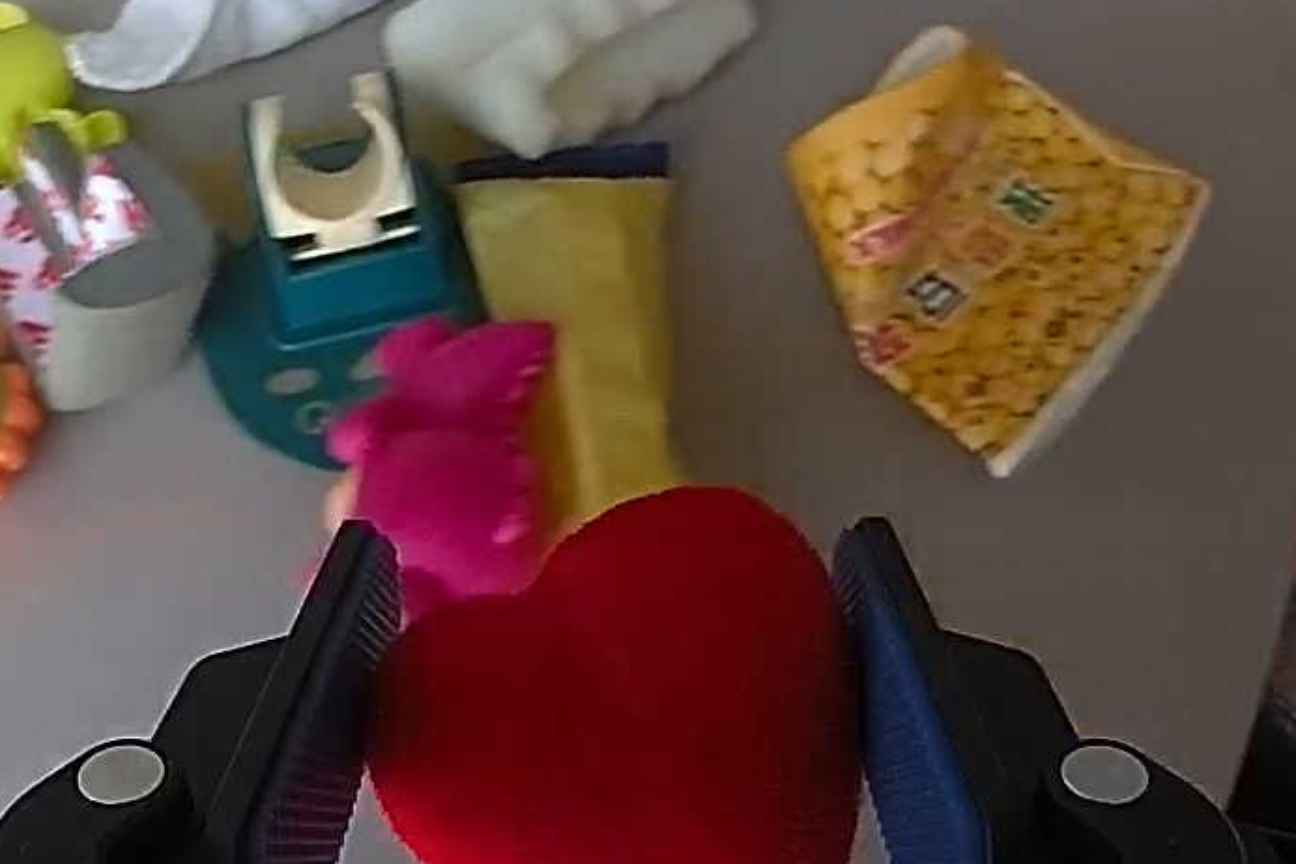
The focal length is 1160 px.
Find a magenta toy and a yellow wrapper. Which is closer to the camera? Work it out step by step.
Magenta toy: at (444, 477), depth ≈ 18.7 cm
Yellow wrapper: at (993, 242), depth ≈ 24.5 cm
Comparison: 18.7 < 24.5
Closer to the camera: magenta toy
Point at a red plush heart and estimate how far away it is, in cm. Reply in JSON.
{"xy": [619, 756], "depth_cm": 9.3}
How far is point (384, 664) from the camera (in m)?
0.103
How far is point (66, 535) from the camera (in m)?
0.216
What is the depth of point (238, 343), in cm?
24.4
